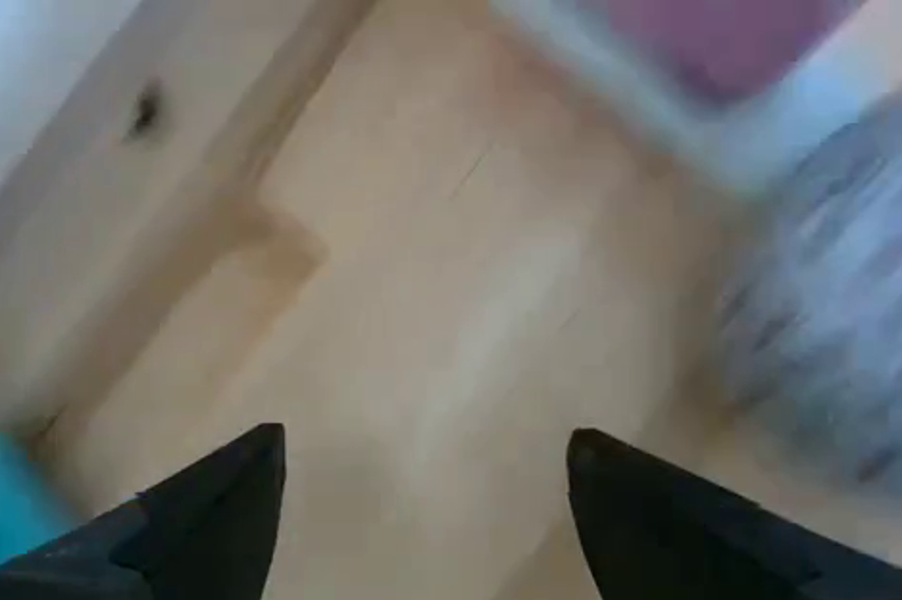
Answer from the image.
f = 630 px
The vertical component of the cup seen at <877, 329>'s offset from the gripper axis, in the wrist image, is 2 cm up.
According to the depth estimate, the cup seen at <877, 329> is 11 cm from the camera.
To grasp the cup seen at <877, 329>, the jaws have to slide right.
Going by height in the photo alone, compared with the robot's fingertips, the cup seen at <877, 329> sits higher.
